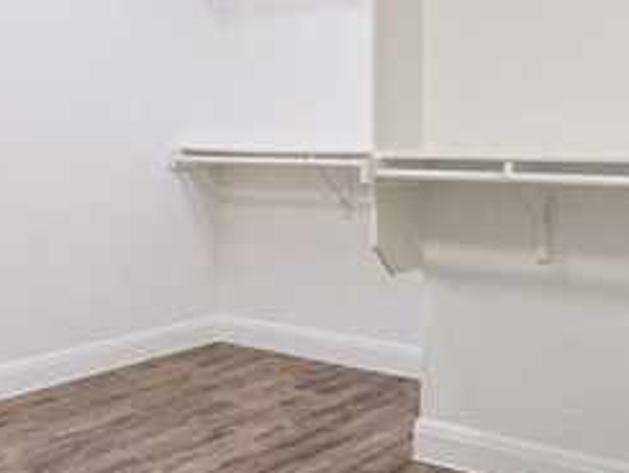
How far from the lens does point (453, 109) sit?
2506 mm

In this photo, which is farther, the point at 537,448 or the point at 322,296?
the point at 322,296

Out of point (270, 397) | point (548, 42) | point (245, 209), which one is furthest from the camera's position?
point (245, 209)

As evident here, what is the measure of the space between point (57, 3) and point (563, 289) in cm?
238

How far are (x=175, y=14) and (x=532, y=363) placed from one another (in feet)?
8.06

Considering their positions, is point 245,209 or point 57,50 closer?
point 57,50

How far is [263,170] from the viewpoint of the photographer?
4010 millimetres

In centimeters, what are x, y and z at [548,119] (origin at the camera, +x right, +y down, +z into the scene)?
(67, -34, 232)

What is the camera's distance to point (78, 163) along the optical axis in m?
3.59

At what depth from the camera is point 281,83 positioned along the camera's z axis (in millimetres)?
3905

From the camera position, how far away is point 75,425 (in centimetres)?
306

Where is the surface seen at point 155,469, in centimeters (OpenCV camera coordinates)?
(-48, 70, 265)

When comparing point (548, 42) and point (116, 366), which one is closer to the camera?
point (548, 42)

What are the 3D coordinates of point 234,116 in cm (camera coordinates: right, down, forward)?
(-39, -61, 410)

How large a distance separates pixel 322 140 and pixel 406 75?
4.27 ft

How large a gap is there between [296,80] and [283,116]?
18 cm

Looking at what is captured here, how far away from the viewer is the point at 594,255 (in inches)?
89.6

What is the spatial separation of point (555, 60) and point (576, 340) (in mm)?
796

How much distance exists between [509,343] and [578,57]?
33.9 inches

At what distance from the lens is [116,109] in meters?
3.72

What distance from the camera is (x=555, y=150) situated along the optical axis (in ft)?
7.57

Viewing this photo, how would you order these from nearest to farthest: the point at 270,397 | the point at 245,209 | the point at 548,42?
1. the point at 548,42
2. the point at 270,397
3. the point at 245,209

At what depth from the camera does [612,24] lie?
85.7 inches
